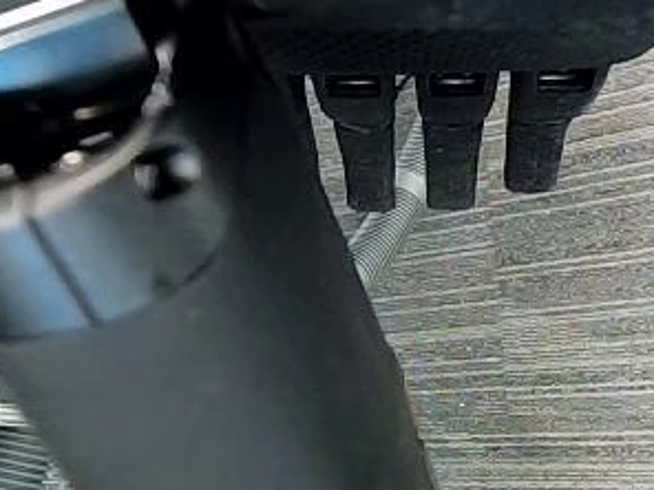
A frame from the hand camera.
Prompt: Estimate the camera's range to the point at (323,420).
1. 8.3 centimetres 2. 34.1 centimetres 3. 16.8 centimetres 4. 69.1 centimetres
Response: 1.

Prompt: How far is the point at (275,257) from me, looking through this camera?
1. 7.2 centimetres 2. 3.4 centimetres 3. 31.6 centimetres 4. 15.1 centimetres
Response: 1.

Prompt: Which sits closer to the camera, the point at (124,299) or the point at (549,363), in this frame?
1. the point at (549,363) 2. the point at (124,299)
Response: 2.

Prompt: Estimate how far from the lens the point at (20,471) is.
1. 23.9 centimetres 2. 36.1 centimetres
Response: 2.

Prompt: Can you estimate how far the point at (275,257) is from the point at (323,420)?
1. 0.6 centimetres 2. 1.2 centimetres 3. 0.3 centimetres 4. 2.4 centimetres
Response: 4.

